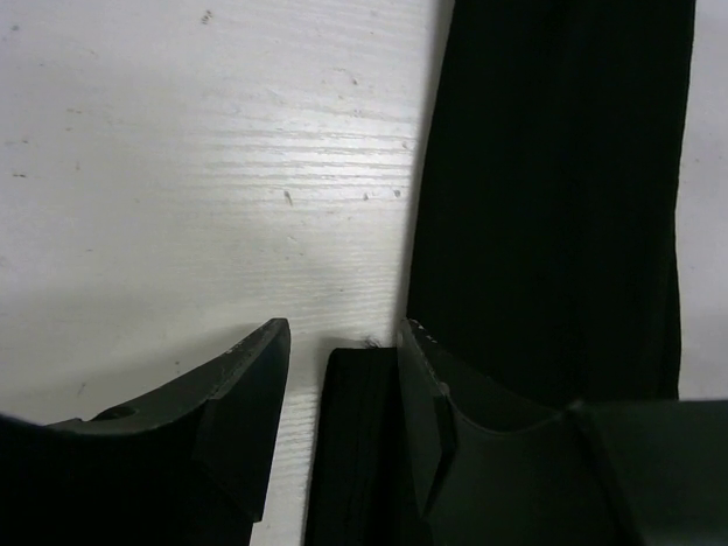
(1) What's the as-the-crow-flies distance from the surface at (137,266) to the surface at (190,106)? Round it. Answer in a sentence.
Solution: A string stretched from the surface at (137,266) to the surface at (190,106) would measure 6 centimeters.
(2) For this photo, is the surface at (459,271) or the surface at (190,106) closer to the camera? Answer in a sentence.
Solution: Of the surface at (459,271) and the surface at (190,106), the camera is closer to the surface at (190,106).
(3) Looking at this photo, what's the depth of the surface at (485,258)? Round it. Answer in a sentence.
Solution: From the viewpoint of this photo, the surface at (485,258) is 19 centimeters away.
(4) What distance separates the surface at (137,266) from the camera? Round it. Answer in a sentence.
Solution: Along the camera's viewing axis, the surface at (137,266) is 15 centimeters out.
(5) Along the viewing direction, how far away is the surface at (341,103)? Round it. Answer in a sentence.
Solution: The camera sees the surface at (341,103) at a depth of 17 centimeters.
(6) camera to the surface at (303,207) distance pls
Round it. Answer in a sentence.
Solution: From the viewpoint of this photo, the surface at (303,207) is 17 centimeters away.
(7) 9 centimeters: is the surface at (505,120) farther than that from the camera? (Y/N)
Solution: Y.
